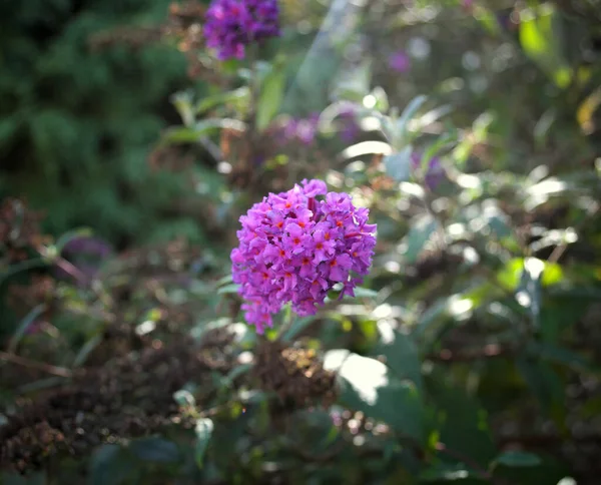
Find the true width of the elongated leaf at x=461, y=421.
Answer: 0.020 meters
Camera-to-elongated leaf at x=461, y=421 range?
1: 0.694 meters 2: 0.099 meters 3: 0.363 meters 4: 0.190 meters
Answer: 3
